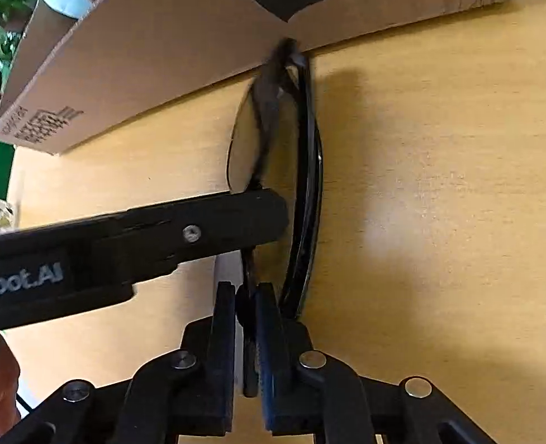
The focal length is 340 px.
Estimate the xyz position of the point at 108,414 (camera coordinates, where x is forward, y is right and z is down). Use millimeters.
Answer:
(62, -35, 44)

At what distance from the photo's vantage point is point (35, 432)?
1.87 inches

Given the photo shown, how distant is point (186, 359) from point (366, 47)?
137 millimetres

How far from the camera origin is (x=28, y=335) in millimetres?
336

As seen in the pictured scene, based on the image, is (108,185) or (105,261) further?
(108,185)

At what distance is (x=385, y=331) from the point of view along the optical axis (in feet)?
0.379

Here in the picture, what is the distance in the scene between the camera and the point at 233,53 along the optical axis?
0.146 meters

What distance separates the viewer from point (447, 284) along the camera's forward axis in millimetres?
105

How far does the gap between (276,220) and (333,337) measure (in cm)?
5.3

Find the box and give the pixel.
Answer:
(243, 0)

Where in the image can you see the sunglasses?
(302, 173)

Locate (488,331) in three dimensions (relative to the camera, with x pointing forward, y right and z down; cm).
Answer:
(9.3, 7.2, 3.7)

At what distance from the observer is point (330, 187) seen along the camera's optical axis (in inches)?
5.40

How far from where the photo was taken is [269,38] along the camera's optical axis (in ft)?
0.442

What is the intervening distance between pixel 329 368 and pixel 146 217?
6.0cm

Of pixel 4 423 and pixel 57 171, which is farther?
pixel 57 171

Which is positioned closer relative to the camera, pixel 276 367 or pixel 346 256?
pixel 276 367

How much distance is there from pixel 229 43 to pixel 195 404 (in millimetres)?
139

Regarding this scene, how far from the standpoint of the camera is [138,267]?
8.5cm
